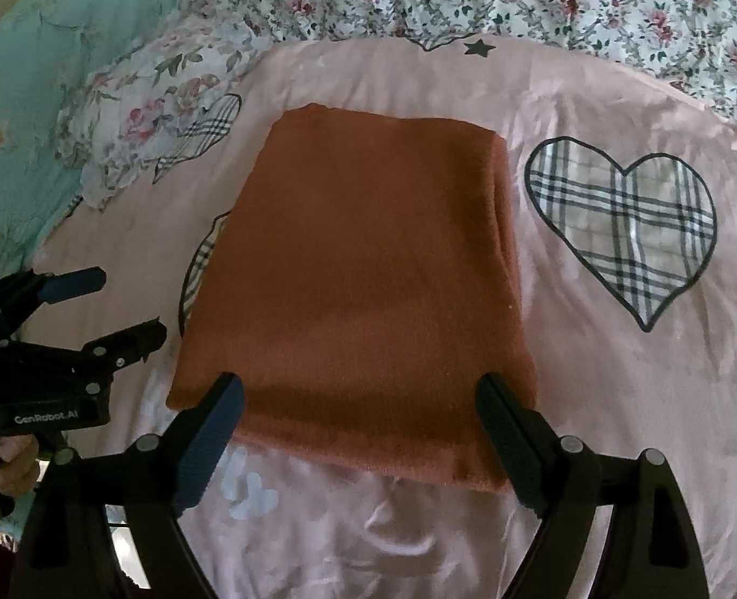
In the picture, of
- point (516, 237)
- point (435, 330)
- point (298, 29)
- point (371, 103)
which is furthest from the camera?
point (298, 29)

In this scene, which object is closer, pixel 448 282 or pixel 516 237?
pixel 448 282

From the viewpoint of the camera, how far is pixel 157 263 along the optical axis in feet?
0.965

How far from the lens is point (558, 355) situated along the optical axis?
0.179 m

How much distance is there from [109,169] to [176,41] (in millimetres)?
264

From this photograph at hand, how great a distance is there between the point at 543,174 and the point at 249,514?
35.2 cm

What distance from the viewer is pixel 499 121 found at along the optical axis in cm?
27.3

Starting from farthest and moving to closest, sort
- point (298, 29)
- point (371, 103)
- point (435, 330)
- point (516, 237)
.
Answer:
1. point (298, 29)
2. point (371, 103)
3. point (516, 237)
4. point (435, 330)

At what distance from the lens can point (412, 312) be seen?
188 mm

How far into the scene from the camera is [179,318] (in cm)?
26.0

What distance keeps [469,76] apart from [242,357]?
1.185 ft

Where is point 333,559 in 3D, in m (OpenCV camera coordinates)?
(-0.019, 0.156, 0.152)

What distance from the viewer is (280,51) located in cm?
41.5

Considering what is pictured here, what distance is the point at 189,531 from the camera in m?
0.174

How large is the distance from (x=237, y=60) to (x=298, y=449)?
1.941 feet

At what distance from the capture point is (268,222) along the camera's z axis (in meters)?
0.242

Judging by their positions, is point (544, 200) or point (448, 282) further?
point (544, 200)

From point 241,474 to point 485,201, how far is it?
24.6 centimetres

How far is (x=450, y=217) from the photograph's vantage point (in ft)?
0.686

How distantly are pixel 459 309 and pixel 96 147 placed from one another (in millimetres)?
620

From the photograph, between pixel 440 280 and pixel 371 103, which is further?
pixel 371 103

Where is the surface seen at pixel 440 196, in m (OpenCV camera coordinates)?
(0.050, -0.072, 0.219)

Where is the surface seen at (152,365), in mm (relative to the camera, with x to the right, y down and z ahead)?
(-186, 59, 239)
